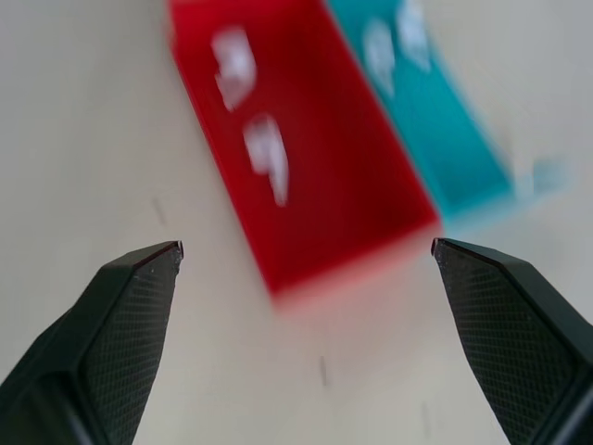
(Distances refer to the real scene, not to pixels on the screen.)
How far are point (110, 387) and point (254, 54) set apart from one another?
229mm

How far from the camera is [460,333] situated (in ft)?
0.29

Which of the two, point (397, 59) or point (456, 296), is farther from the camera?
point (397, 59)

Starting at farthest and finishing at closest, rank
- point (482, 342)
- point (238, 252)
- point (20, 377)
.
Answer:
point (238, 252) → point (482, 342) → point (20, 377)

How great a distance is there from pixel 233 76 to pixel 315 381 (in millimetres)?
190

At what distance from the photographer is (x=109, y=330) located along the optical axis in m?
0.06

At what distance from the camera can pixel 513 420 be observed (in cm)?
6.8

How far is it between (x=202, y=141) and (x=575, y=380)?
0.673ft

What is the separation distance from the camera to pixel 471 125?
23.8 centimetres

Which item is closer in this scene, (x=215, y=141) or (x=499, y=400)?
(x=499, y=400)

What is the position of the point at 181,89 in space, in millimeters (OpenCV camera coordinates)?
(-69, -83, 228)

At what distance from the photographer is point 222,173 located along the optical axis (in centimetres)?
21.7

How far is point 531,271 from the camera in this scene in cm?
7.2

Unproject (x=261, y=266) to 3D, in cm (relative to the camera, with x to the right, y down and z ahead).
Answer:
(-1.6, 2.4, 19.9)

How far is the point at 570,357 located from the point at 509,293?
0.01m

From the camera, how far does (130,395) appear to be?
6.9 centimetres

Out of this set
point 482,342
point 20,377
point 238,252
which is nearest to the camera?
point 20,377

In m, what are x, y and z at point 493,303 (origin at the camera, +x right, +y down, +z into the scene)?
(0.041, 0.017, 0.074)

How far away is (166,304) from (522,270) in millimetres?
81

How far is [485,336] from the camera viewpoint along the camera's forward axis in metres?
0.08

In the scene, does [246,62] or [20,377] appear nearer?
[20,377]

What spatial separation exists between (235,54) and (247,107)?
0.128 ft

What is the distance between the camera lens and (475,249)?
8.5 centimetres
